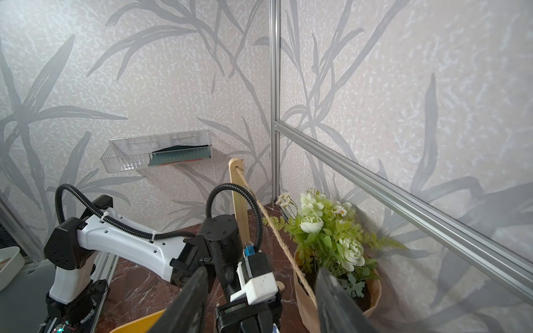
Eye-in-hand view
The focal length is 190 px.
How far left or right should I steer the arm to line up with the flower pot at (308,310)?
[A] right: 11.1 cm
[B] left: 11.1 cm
A
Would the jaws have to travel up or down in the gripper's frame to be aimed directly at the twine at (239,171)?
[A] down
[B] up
A
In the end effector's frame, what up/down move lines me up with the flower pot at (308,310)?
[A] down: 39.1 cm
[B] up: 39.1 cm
A
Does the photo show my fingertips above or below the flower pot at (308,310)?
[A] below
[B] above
B
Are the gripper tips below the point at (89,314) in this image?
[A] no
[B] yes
A
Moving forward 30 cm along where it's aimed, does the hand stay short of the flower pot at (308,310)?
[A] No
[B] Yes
A
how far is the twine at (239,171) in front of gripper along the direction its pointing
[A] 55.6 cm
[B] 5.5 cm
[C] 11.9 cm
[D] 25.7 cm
D
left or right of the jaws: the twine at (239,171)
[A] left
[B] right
A
